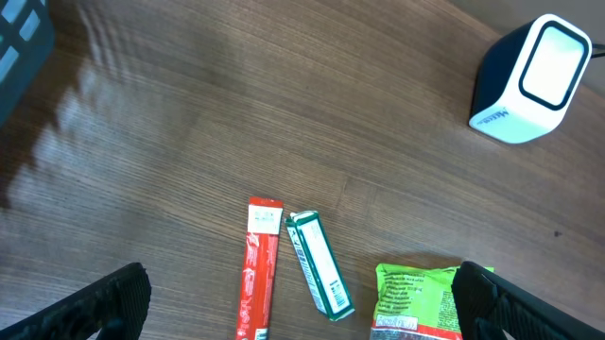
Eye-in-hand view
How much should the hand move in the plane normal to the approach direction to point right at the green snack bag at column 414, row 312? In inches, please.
The gripper should go 4.4 inches right and 7.5 inches down.
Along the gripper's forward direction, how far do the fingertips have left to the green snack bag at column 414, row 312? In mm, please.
Roughly 142 millimeters.
